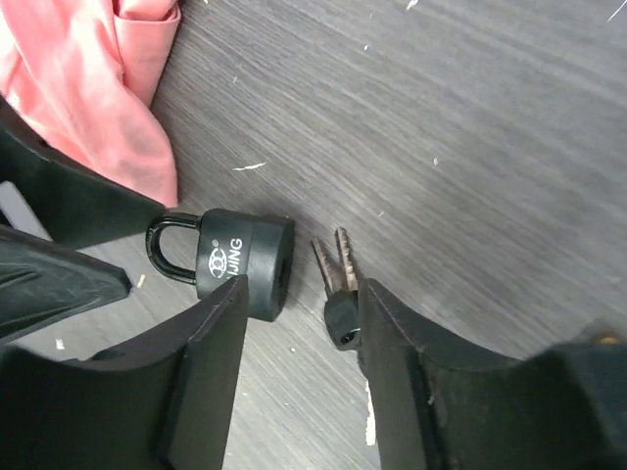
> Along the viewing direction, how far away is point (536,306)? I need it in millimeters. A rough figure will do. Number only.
160
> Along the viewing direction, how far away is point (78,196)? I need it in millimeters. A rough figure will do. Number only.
220
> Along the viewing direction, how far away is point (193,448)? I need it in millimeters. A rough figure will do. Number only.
80
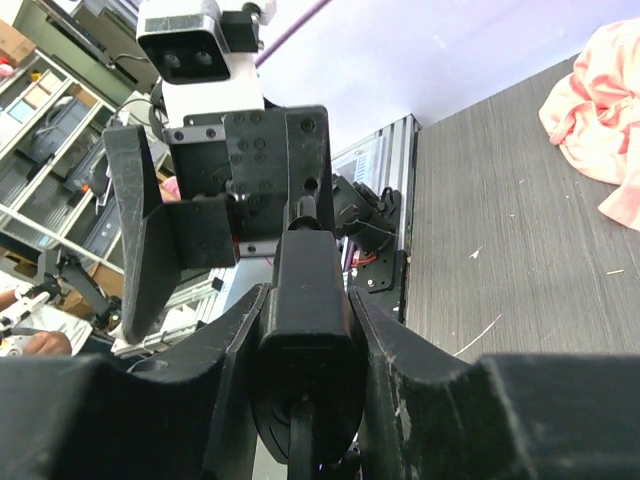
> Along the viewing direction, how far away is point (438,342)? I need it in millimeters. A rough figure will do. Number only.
488
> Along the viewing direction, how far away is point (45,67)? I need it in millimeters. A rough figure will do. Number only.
3641
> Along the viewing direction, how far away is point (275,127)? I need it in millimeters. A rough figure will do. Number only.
227
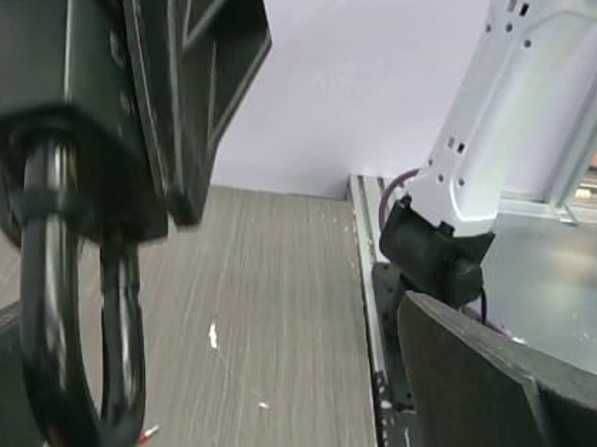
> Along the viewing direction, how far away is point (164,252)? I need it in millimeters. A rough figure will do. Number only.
632
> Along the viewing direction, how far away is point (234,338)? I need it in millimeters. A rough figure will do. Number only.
539
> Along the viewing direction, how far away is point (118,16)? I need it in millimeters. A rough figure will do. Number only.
110
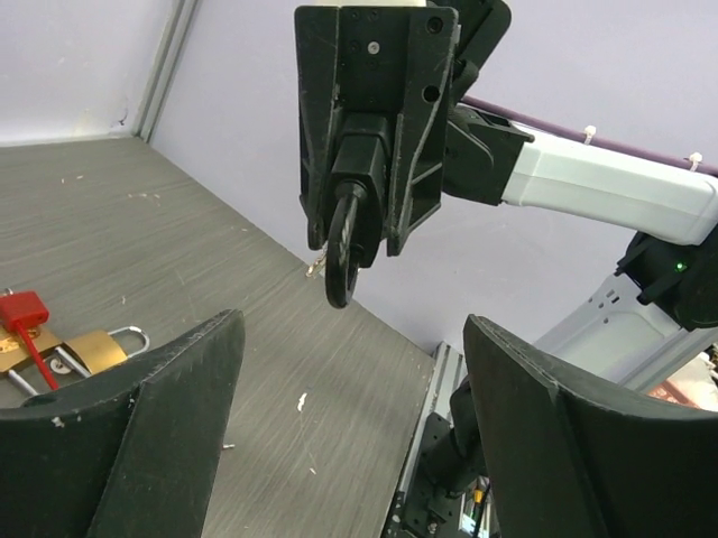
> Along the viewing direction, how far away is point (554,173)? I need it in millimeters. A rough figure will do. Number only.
332
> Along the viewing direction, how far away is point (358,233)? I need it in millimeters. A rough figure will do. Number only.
196
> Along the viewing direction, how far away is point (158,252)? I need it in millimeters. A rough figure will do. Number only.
619
